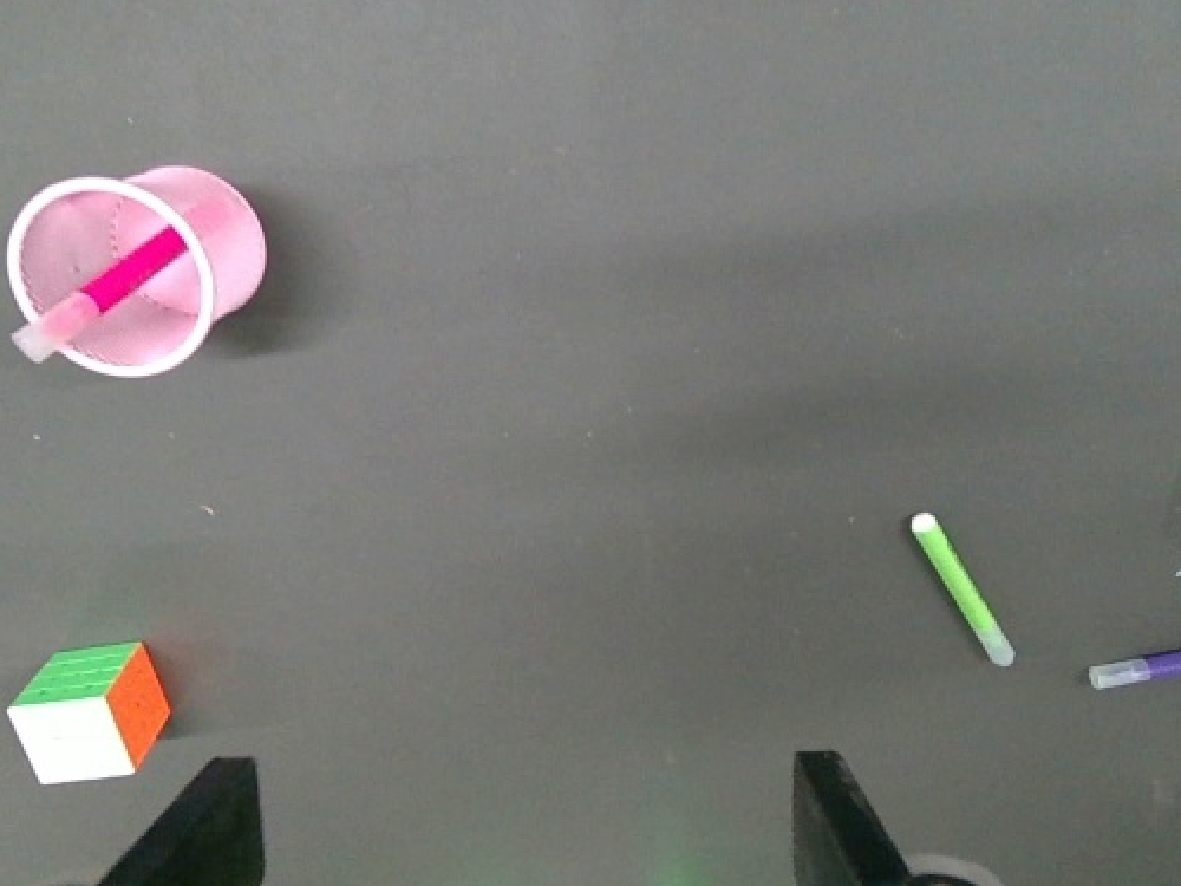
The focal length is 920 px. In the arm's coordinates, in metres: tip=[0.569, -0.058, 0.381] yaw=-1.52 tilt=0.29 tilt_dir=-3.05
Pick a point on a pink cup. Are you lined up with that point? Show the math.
Pink cup: pixel (79, 223)
Where the gripper would land: (558, 329)
Offset right in the picture ≈ -0.232 m
Offset up in the picture ≈ 0.072 m
Picture right, in the arm's axes = (cos(yaw), sin(yaw)) = (cos(-1.52), sin(-1.52)) = (0.051, -0.999)
Picture up, in the arm's axes = (-sin(yaw), cos(yaw)) = (0.999, 0.051)
Move = offset right * picture right + offset up * picture up = -0.232 * (0.051, -0.999) + 0.072 * (0.999, 0.051) = (0.060, 0.235) m
Target = tip + move = (0.569, -0.058) + (0.060, 0.235) = (0.629, 0.177) m
Length of the move = sqrt(0.060^2 + 0.235^2) = 0.243 m
Lined up (within 0.02 m)? 0.243 >= 0.02, so no
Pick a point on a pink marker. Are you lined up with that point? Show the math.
Pink marker: pixel (43, 339)
Where the gripper would land: (558, 329)
Offset right in the picture ≈ -0.228 m
Offset up in the picture ≈ 0.028 m
Picture right, in the arm's axes = (cos(yaw), sin(yaw)) = (cos(-1.52), sin(-1.52)) = (0.051, -0.999)
Picture up, in the arm's axes = (-sin(yaw), cos(yaw)) = (0.999, 0.051)
Move = offset right * picture right + offset up * picture up = -0.228 * (0.051, -0.999) + 0.028 * (0.999, 0.051) = (0.016, 0.229) m
Target = tip + move = (0.569, -0.058) + (0.016, 0.229) = (0.585, 0.171) m
Length of the move = sqrt(0.016^2 + 0.229^2) = 0.230 m
Lined up (within 0.02 m)? 0.230 >= 0.02, so no
